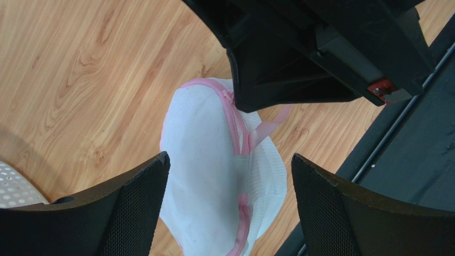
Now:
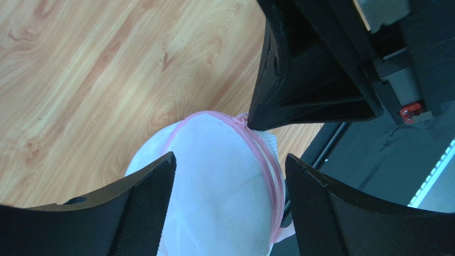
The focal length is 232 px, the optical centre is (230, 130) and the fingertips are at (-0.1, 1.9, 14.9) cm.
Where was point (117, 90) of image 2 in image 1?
[162, 102]
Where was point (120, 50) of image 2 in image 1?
[163, 66]
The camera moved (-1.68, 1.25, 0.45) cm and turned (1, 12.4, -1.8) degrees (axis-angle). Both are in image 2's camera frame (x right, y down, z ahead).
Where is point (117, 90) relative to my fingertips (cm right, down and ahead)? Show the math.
Same point in image 1: (162, 102)
Lens distortion: small, but the parallax is too slight for a reliable depth
Estimated depth ≈ 27.9 cm
Right of the camera ≈ -13.8 cm
Down from the camera ≈ -4.8 cm
From the fingertips = (right, down, depth) − fingertips = (-13.8, -4.8, 27.9) − (-0.1, 1.9, 14.9) = (-13.7, -6.7, 13.0) cm
Would the fingertips close on that exact spot? no
